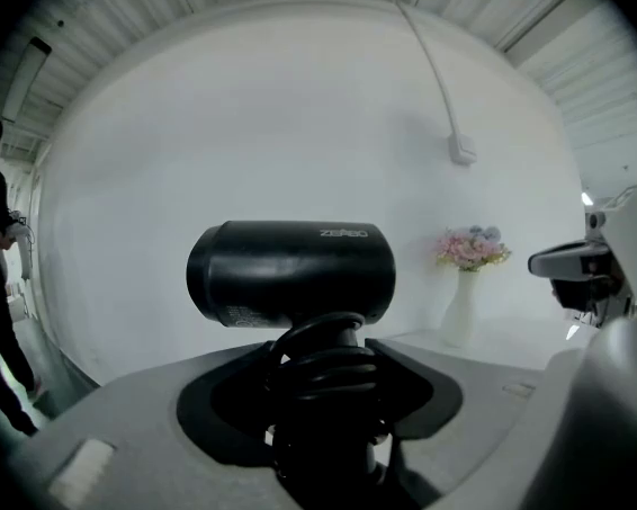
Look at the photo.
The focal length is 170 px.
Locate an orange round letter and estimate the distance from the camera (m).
I can't tell, because I don't see any orange round letter.
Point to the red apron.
I can't find the red apron in this picture.
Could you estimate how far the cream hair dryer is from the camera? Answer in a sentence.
I don't see the cream hair dryer anywhere in the frame.
Which of these is closer to the viewer: the point at (x=328, y=140) or the hair dryer? Answer in a sentence.
It looks like the hair dryer is nearer.
